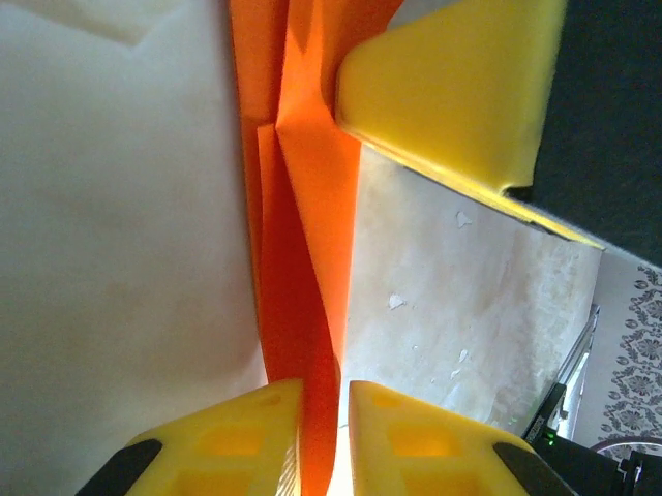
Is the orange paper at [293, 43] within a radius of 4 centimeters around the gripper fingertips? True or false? False
